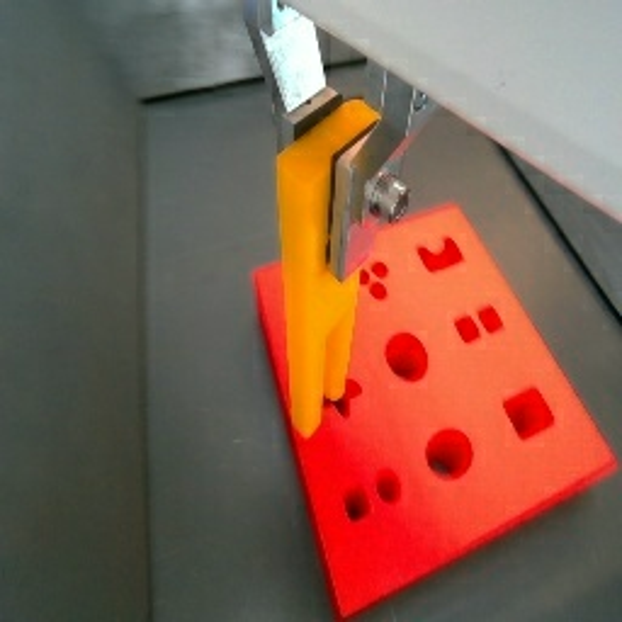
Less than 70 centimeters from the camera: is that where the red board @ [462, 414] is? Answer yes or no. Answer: yes
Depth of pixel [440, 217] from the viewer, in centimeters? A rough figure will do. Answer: approximately 40 centimeters
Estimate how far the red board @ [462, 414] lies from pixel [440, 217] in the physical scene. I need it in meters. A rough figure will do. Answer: approximately 0.17 meters
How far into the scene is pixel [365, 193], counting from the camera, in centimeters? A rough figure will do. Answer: approximately 11 centimeters
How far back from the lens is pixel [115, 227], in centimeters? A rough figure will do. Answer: approximately 42 centimeters
